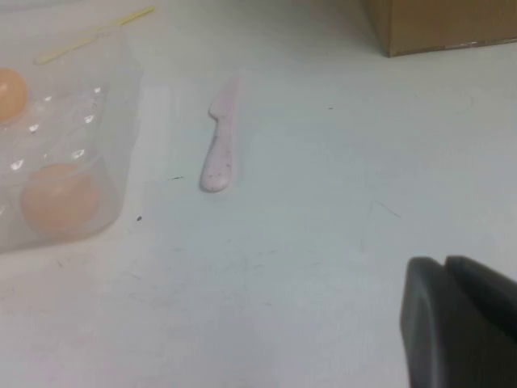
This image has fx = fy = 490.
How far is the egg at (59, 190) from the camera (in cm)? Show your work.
Actual size ≈ 4.5 cm
Opposite edges: (59, 164), (59, 232)
Size in pixels = 232 - 164 = 68 px
Depth = focal length · actual size / size in pixels = 490 · 4.5 / 68 = 32.4 cm
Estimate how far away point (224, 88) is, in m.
0.452
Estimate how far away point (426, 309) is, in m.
0.099
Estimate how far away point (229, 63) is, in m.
0.488
